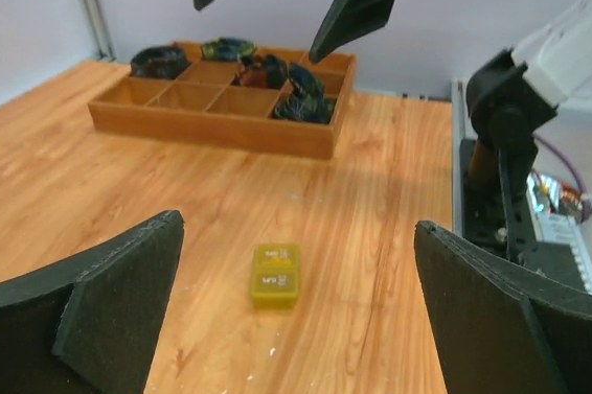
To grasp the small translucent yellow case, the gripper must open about 42 millimetres.
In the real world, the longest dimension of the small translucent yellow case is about 59 millimetres.
